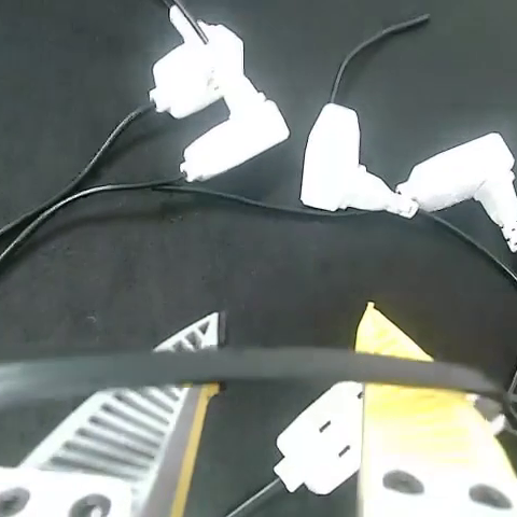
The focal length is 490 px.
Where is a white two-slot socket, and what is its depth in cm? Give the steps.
Location: (321, 446)
Endpoints: (316, 492), (322, 394)
Span in pixels = √((322 − 316)² + (492 − 394)²) = 98 px
True span ≈ 3.8 cm
Depth = focal length × true span ÷ span in pixels = 490 × 3.8 ÷ 98 = 19.0 cm
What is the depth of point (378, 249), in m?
0.254
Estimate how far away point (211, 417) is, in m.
0.211
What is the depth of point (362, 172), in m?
0.242
